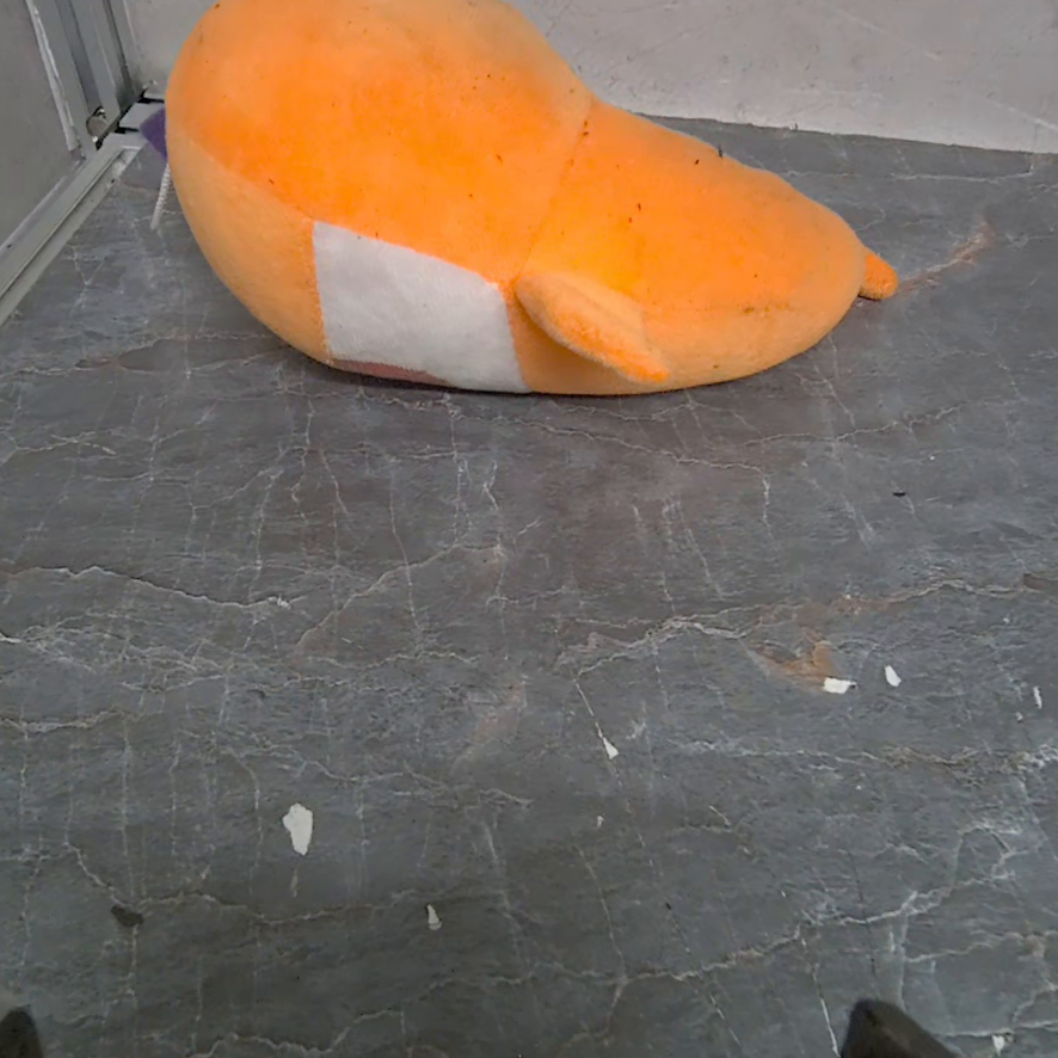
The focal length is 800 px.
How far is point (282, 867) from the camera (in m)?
0.169
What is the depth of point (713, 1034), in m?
0.151
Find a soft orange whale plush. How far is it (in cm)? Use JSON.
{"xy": [465, 228], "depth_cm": 19.4}
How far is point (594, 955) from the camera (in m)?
0.159
